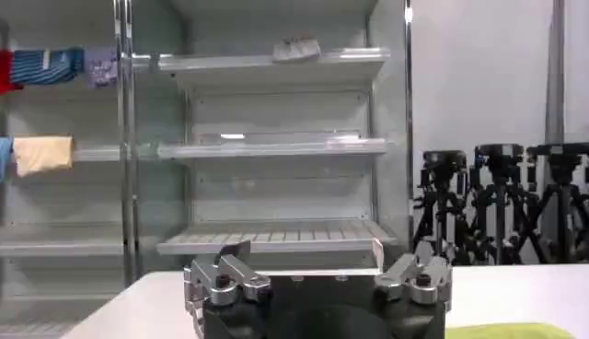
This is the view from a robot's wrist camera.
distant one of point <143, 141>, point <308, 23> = point <308, 23>
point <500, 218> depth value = 127cm
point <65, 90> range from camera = 149cm
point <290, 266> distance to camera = 144cm
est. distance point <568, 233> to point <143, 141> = 171cm
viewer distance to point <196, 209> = 150cm
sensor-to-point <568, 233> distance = 123cm
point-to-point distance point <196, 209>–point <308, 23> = 108cm
